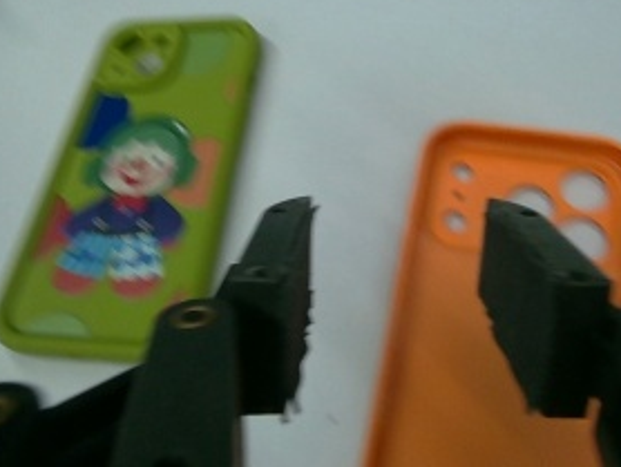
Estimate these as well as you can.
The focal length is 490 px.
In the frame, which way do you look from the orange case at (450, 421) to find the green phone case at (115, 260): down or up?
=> up
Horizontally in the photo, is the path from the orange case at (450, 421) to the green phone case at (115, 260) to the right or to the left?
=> left
